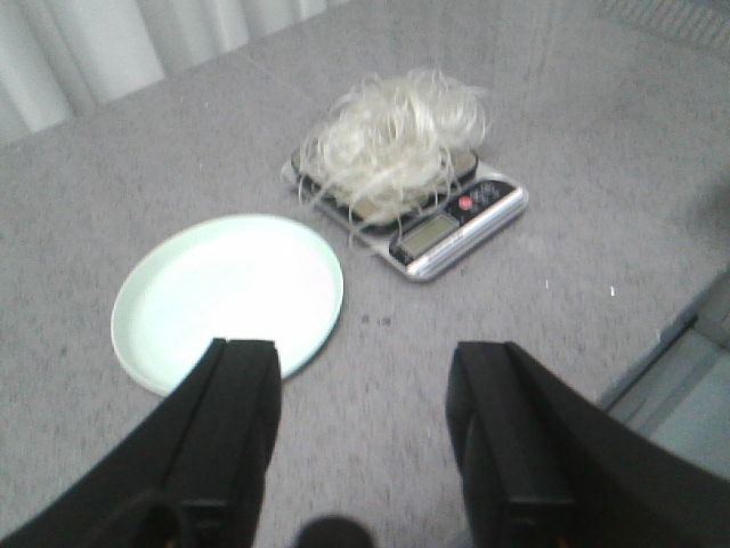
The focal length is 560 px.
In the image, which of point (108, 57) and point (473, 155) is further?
point (108, 57)

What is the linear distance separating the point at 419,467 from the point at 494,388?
29.2 cm

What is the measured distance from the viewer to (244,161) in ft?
1.966

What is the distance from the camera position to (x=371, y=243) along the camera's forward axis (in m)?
0.474

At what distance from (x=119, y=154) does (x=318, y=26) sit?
343 mm

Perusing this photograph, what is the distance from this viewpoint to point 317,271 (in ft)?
1.550

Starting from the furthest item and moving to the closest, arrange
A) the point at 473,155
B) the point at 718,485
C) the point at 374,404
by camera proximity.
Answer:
the point at 473,155 > the point at 374,404 > the point at 718,485

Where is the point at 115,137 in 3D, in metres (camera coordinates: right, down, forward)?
(-0.288, -0.128, 0.649)

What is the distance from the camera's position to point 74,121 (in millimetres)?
678

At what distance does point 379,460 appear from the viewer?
37.0cm

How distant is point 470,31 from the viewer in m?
0.753

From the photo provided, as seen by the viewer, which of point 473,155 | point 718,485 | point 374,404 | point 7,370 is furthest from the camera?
point 473,155

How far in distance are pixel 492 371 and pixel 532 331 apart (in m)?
0.344

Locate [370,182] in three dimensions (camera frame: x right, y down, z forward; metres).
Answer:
(0.004, -0.055, 0.463)

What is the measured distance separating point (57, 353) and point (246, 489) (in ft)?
1.414

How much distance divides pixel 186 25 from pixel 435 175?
1.501 feet

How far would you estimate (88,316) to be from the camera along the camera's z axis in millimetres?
471

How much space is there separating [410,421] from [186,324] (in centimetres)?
19.5

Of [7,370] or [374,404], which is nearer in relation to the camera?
[374,404]

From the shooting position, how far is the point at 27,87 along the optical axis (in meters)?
0.644

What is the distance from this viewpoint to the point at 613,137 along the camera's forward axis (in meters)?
0.578

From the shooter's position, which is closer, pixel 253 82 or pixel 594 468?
pixel 594 468

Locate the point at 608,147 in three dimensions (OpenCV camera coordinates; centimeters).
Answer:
(24.5, -10.1, 56.7)
